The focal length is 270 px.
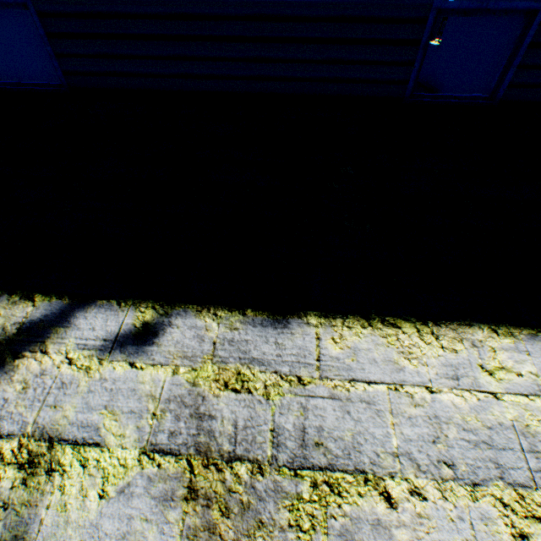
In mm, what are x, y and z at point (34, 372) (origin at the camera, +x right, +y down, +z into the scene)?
(-1254, 541, 1436)

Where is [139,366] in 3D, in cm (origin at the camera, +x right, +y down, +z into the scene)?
(-70, 51, 145)

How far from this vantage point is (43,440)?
1261 millimetres

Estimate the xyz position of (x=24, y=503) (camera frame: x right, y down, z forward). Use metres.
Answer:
(-1.03, 0.98, 1.13)

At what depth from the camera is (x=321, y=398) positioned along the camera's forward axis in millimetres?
1355

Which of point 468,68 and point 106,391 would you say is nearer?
point 106,391

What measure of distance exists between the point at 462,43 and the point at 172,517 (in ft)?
33.9

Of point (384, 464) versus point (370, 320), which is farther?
point (370, 320)

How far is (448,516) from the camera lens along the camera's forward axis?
43.5 inches

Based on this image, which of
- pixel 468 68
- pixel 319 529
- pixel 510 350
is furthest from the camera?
pixel 468 68

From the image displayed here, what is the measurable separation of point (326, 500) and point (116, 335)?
4.38 ft

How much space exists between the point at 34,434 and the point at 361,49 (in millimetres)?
4010

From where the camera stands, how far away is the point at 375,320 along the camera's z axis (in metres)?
1.59

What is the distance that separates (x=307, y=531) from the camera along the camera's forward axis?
3.55 feet

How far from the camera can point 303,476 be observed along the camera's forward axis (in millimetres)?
1181

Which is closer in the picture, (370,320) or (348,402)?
(348,402)

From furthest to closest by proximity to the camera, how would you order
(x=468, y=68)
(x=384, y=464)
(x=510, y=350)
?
1. (x=468, y=68)
2. (x=510, y=350)
3. (x=384, y=464)

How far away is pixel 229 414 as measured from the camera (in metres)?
1.32

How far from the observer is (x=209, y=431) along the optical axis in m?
1.28

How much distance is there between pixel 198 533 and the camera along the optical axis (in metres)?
1.08

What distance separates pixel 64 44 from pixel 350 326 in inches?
164

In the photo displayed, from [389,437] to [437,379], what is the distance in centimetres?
40

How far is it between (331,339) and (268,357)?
37cm
